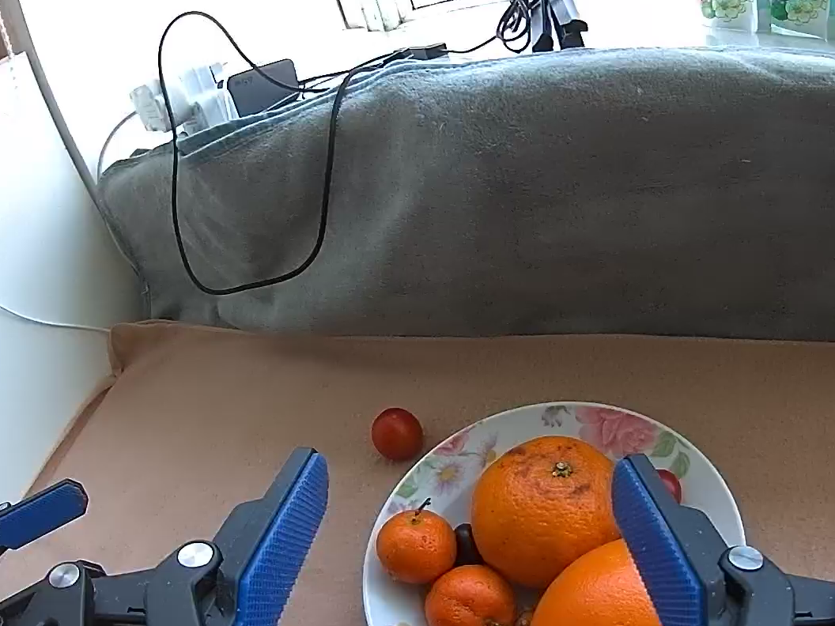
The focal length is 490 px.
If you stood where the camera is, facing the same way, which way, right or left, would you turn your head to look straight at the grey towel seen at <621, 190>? Right
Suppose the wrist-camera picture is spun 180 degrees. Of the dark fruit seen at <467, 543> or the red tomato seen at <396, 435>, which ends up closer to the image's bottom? The red tomato
